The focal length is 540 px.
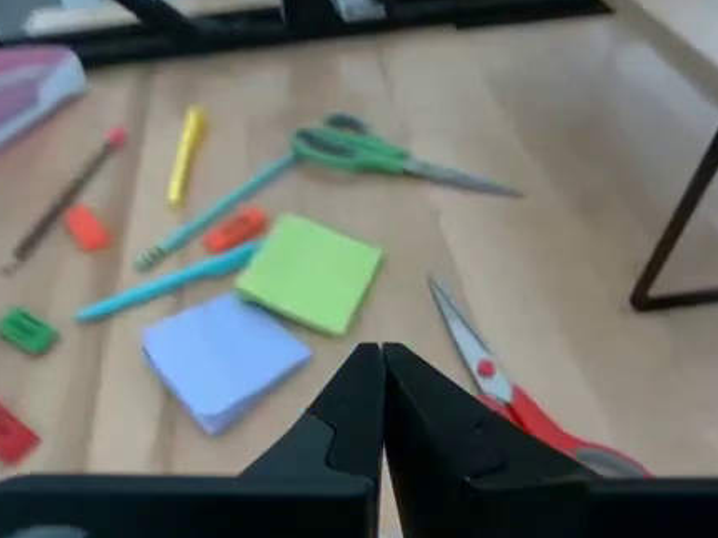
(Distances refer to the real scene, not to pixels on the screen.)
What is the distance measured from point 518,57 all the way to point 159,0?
0.374 meters

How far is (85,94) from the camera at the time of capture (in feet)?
1.768

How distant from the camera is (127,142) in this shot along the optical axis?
0.480 metres

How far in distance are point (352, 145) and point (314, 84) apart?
0.130m

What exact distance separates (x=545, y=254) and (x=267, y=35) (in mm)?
395

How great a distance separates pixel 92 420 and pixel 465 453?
294 mm

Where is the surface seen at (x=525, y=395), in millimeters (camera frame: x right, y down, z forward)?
(91, 70, 302)

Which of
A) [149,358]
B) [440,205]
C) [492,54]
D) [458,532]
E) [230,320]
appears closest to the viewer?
[458,532]

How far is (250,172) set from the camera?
0.445 m

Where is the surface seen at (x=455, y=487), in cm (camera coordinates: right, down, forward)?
(1.1, 2.5, 6.1)

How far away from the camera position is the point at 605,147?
45.3 cm

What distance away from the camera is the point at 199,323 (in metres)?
0.329

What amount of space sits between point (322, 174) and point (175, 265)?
0.462 feet

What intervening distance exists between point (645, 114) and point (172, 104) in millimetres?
436

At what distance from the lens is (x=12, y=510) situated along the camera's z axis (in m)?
0.034

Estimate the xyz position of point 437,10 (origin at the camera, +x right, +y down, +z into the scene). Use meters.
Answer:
(0.085, -0.283, 0.596)

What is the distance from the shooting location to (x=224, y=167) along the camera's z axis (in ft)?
1.476

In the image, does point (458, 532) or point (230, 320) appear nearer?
point (458, 532)

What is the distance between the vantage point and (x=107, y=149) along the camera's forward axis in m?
0.469

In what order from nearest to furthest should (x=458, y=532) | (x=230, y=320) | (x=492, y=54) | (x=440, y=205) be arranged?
(x=458, y=532) < (x=230, y=320) < (x=440, y=205) < (x=492, y=54)

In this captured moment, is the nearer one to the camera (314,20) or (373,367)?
(373,367)

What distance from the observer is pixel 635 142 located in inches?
17.98
